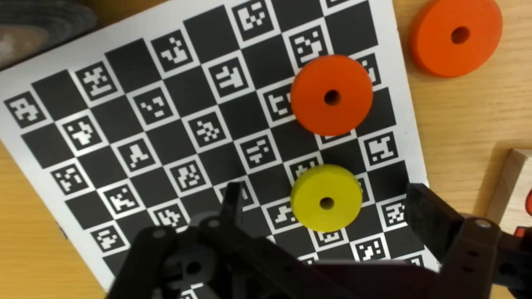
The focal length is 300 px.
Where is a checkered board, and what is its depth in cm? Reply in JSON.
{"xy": [146, 116], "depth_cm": 15.2}
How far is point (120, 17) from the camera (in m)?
0.15
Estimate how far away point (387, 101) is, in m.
0.15
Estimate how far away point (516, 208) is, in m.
0.16
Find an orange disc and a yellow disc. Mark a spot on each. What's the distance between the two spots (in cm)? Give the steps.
Orange disc: pixel (331, 100), depth ~ 14.3 cm
Yellow disc: pixel (326, 196), depth ~ 15.6 cm
Gap across the image ~ 4.7 cm
Depth gap = 15.6 - 14.3 = 1.3 cm
Straight-line distance = sqrt(gap across the image**2 + depth gap**2) = sqrt(4.7**2 + 1.3**2) = 4.9 cm
